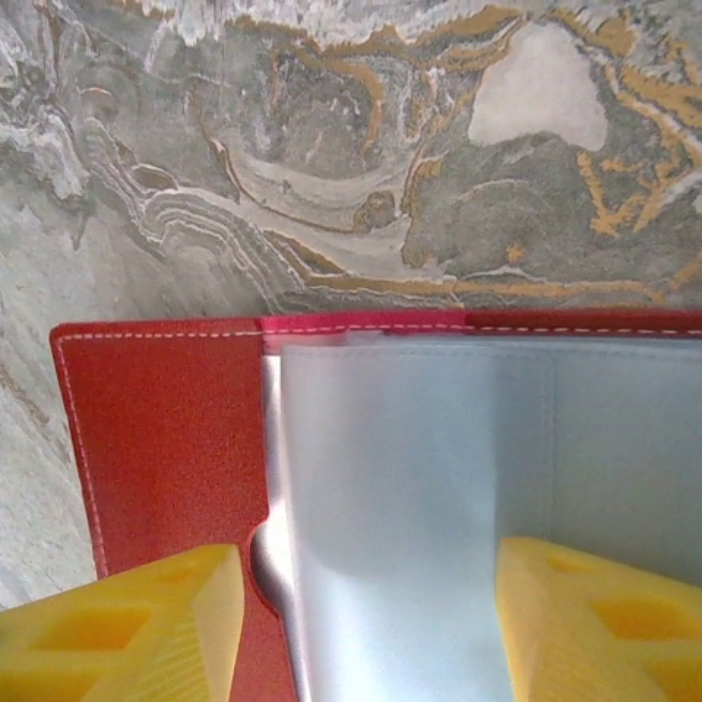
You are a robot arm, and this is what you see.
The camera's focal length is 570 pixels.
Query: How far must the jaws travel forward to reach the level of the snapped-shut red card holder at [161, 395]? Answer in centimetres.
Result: The snapped-shut red card holder at [161, 395] is 4.2 cm ahead.
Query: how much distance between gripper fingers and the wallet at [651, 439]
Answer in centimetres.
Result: Approximately 4.8 cm.
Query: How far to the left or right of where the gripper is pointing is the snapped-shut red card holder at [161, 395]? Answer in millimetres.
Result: 46 mm to the left, roughly.
